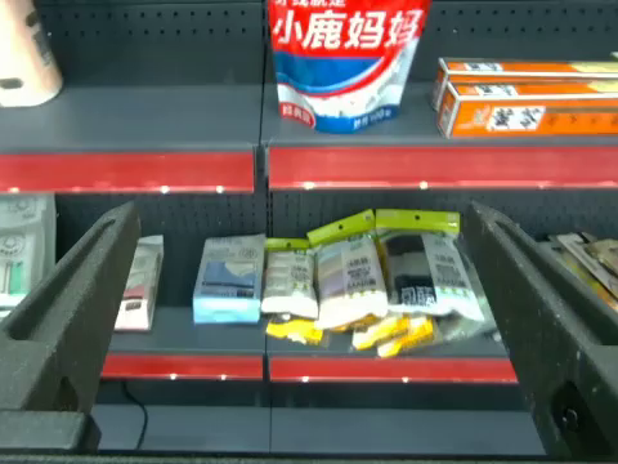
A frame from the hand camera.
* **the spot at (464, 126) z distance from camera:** 17 inches
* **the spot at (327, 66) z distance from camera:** 16 inches
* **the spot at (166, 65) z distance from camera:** 23 inches
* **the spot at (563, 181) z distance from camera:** 18 inches
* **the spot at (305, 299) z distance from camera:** 30 inches
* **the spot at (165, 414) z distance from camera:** 40 inches
